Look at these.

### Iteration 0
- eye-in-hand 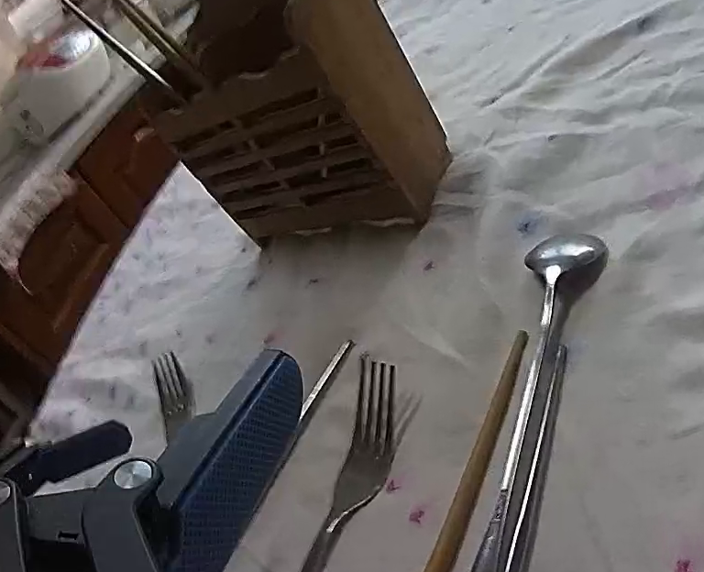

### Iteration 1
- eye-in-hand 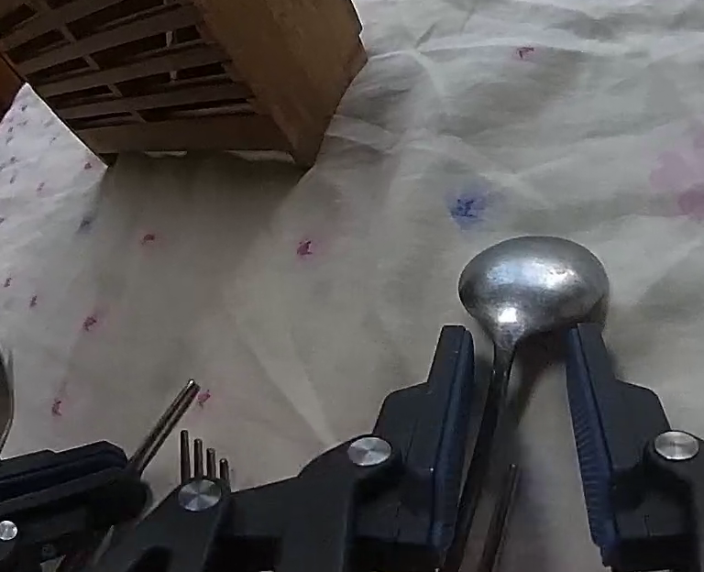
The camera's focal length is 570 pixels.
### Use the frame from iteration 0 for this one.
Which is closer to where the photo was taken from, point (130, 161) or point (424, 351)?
Point (424, 351) is closest.

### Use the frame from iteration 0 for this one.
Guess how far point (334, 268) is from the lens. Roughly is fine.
Approximately 32 cm.

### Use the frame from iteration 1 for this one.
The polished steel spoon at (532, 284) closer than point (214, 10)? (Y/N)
Y

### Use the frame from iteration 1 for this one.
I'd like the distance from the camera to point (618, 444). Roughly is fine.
I'd estimate 8 cm.

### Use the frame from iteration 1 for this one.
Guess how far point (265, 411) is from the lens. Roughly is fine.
Depth: 15 cm.

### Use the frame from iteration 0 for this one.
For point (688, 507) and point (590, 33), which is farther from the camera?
That's point (590, 33).

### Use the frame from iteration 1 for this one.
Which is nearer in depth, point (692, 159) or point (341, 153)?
Looks like point (692, 159).

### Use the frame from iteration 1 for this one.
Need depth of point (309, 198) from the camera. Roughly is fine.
About 18 cm.

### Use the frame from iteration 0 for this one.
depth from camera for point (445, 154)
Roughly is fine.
Estimated at 32 cm.

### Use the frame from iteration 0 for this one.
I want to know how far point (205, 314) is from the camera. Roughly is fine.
Looks like 37 cm.

